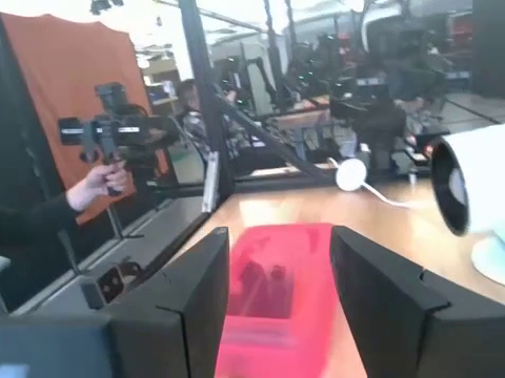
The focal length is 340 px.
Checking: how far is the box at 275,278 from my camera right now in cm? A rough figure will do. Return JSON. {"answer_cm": 43}
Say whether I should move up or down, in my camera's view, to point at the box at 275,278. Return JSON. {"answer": "down"}
